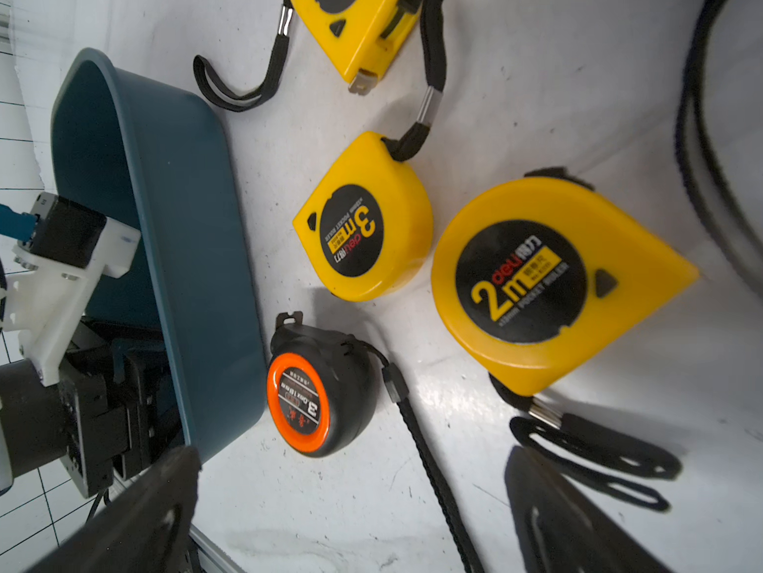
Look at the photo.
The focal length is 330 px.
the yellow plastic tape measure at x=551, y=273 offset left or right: 5.5 cm to the right
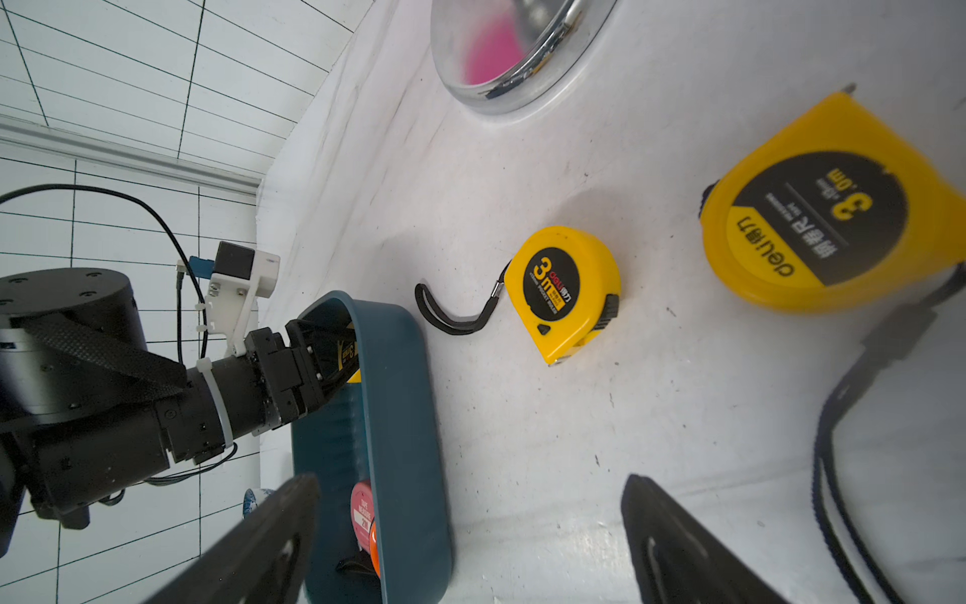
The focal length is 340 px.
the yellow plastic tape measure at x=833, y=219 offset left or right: 10.8 cm to the right
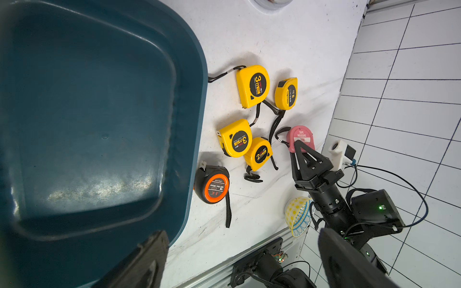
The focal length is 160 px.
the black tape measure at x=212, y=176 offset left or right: 3.8 cm to the left
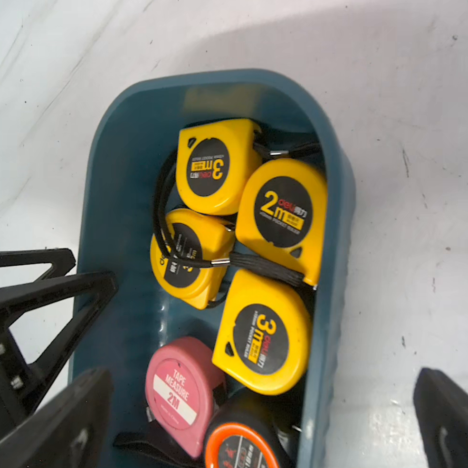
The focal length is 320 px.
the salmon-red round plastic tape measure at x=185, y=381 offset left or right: 4.9 cm to the left
